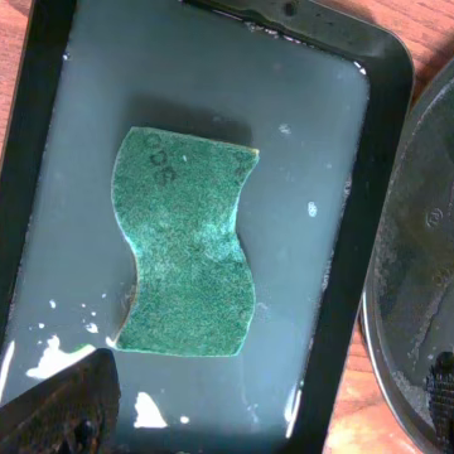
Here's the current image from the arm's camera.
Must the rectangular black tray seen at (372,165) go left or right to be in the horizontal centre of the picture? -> left
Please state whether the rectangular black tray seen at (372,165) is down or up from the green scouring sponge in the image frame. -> up
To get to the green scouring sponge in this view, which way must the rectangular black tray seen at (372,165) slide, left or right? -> left
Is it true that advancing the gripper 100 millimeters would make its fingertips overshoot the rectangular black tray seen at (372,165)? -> no
